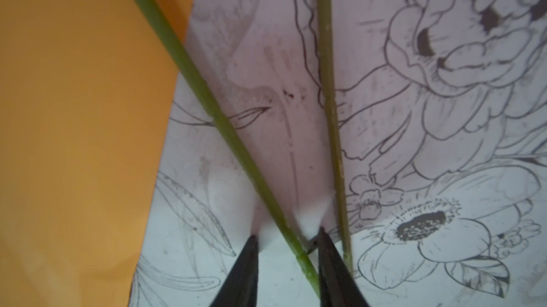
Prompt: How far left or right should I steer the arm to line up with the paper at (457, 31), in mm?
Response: 54 mm to the right

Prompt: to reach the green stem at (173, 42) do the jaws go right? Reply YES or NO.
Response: NO

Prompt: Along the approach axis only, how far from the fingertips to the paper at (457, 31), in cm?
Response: 0.8 cm

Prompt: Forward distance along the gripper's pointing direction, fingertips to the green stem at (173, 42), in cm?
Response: 0.5 cm

